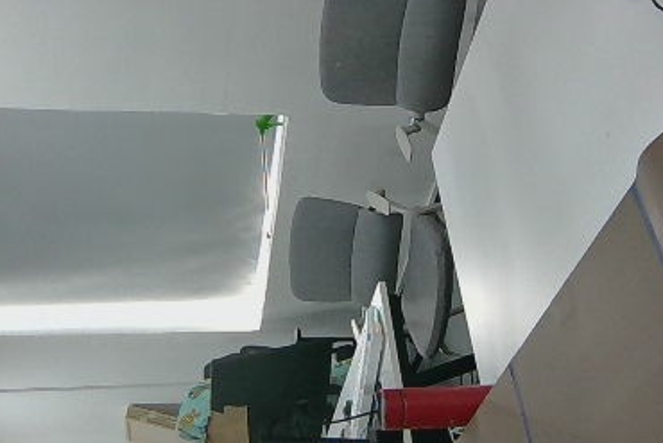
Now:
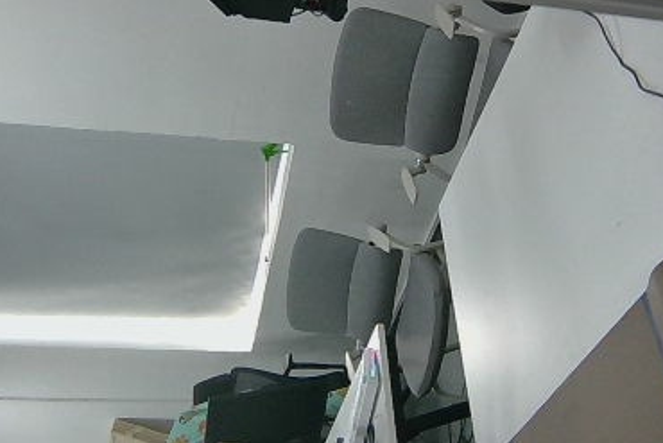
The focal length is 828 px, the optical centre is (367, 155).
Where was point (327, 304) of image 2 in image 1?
[329, 271]
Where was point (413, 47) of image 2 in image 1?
[400, 4]
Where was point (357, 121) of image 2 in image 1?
[348, 82]
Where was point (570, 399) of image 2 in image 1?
[566, 307]
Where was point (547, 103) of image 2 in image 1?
[532, 25]
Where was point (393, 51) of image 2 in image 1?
[380, 7]
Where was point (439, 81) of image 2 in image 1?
[429, 35]
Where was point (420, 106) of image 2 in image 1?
[410, 62]
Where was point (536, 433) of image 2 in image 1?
[535, 349]
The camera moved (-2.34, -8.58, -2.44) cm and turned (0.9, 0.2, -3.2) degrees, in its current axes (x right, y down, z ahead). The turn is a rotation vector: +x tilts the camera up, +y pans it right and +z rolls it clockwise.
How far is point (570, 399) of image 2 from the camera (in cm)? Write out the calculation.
In image 1: (566, 307)
Lens distortion: small
With the camera's turn undone = (566, 307) rotated by (-0.9, -0.2, 3.2) degrees = (554, 331)
Disparity in y = 331 − 399 = -68 px
Pixels from centre = 331 − 155 = 176 px
Depth = (focal length × move down − pixels from centre × move ahead) ÷ disparity = (828 × (-8.58) − 176 × (-2.44)) ÷ (-68) = (-7104.24 − (-429.44)) ÷ (-68) = -6674.8 ÷ (-68) = 98.2 cm
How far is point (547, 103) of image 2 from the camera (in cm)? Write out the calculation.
In image 1: (532, 25)
Lens distortion: small
With the camera's turn undone = (532, 25) rotated by (-0.9, -0.2, 3.2) degrees = (535, 48)
Disparity in y = 48 − 103 = -55 px
Pixels from centre = 48 − 155 = -107 px
Depth = (focal length × move down − pixels from centre × move ahead) ÷ disparity = (828 × (-8.58) − (-107) × (-2.44)) ÷ (-55) = (-7104.24 − 261.08) ÷ (-55) = -7365.32 ÷ (-55) = 133.9 cm
